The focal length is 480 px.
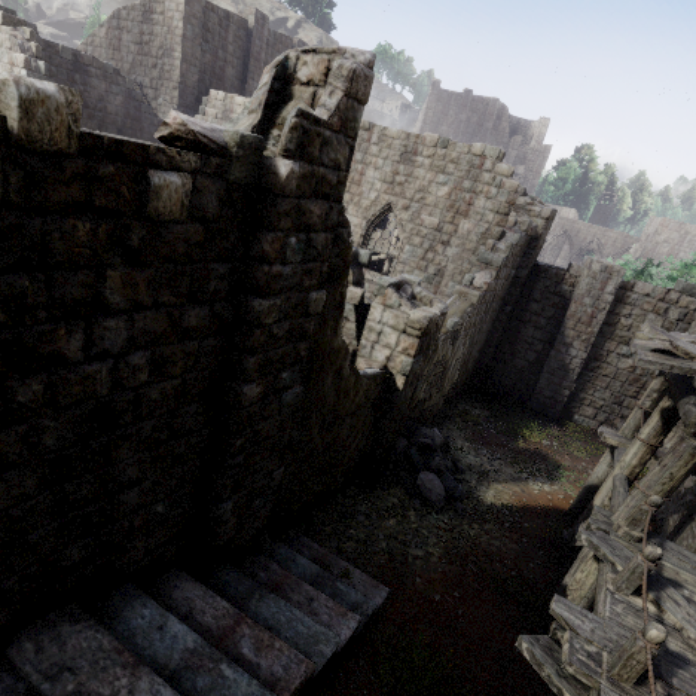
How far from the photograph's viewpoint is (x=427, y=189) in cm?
2001

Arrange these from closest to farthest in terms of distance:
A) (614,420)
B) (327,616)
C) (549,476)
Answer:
(327,616)
(549,476)
(614,420)

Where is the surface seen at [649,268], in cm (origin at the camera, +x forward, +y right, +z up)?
(3176, 1934, 499)

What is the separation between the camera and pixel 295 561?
7.92m

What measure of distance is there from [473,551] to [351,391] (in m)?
4.51

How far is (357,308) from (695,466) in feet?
23.9

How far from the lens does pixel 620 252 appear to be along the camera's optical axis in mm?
61969

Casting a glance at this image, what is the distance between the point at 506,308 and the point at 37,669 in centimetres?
1782

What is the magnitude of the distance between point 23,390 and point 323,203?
368 cm

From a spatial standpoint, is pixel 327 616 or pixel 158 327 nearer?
pixel 158 327

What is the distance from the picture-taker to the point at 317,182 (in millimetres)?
5511

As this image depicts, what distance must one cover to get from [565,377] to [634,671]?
16.1 meters

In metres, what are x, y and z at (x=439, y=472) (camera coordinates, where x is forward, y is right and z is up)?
(12.27, 2.39, -3.27)

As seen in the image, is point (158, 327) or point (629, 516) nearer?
point (158, 327)

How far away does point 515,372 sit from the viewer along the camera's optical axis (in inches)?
807

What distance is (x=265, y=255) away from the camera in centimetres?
525

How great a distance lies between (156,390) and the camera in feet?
16.2

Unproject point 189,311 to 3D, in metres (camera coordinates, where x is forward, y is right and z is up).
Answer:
(4.94, -1.64, 0.36)

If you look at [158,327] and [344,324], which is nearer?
[158,327]

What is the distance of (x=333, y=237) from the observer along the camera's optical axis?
623 cm

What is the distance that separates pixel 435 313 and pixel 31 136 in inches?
334

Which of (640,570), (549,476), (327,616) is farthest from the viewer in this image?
(549,476)

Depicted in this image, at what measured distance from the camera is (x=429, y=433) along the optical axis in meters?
13.4
